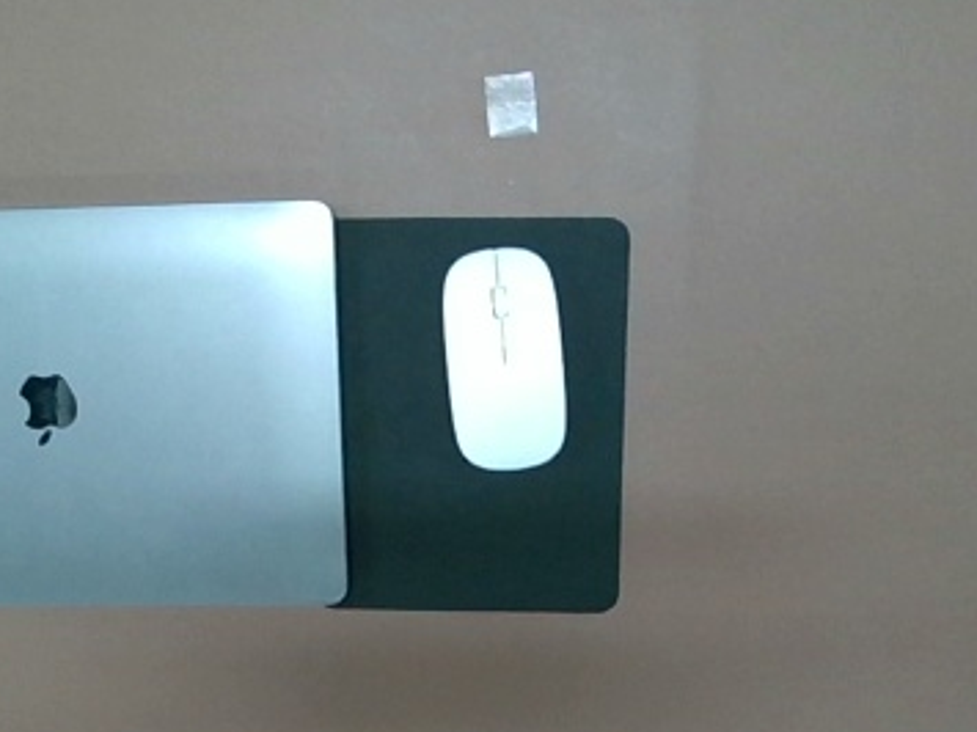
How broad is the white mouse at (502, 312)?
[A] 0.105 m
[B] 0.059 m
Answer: B
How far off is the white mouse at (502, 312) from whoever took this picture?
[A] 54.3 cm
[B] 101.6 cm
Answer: A
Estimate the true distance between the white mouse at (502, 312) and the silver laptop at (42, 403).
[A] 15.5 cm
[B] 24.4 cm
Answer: B
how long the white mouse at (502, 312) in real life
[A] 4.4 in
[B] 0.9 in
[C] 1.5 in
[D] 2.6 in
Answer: A
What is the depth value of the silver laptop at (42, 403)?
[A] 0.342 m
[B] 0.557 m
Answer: B
